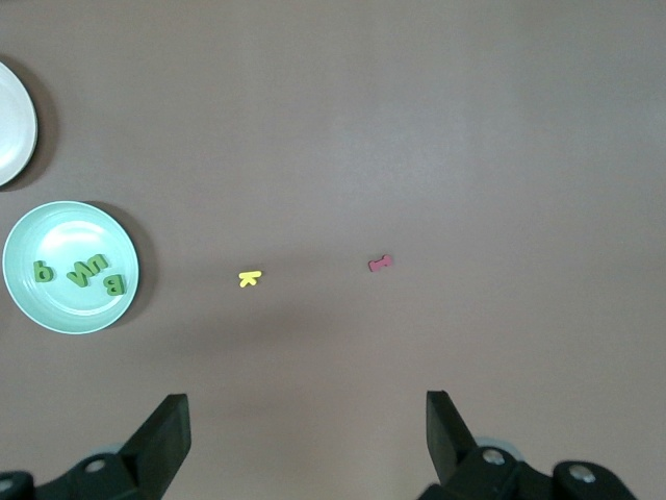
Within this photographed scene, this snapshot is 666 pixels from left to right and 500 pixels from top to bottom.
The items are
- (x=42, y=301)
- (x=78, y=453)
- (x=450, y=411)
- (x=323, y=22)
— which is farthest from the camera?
(x=78, y=453)

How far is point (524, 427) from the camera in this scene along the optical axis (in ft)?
2.117

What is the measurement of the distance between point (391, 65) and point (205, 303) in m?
0.447

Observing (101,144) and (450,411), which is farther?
(101,144)

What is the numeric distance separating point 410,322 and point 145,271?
1.355ft

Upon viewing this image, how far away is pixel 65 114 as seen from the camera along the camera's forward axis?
58.1 cm

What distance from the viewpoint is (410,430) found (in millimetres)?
645

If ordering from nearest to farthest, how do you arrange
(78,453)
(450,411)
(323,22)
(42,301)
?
(450,411), (323,22), (42,301), (78,453)

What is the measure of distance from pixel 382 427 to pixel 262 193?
414 millimetres

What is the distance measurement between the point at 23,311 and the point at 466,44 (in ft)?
2.545

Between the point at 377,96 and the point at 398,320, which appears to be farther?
the point at 398,320

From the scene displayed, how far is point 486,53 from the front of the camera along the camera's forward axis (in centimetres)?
57.2

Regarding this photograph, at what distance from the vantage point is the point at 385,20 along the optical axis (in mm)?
566

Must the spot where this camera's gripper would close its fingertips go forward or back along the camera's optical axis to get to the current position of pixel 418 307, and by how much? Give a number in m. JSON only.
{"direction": "forward", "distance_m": 0.455}

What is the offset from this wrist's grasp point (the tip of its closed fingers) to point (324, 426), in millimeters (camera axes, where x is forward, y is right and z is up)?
(480, -7, -221)

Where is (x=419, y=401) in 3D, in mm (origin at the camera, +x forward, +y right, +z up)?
(639, 135, -238)

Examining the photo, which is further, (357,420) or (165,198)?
(357,420)

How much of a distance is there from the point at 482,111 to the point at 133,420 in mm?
718

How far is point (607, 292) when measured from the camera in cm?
61.7

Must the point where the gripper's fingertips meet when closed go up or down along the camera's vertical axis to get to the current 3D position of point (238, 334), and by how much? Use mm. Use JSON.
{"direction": "down", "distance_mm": 69}

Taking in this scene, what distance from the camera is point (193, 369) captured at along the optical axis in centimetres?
63.0

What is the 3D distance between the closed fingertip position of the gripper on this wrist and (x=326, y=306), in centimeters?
45.5

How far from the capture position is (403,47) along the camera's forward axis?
1.873 ft

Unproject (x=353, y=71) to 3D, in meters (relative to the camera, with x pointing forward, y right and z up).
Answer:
(0.575, 0.026, 0.258)

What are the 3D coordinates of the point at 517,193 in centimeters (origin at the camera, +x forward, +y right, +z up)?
(59.7, 27.2, 8.7)

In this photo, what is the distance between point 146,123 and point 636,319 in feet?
2.631

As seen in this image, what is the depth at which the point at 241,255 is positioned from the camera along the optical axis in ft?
1.993
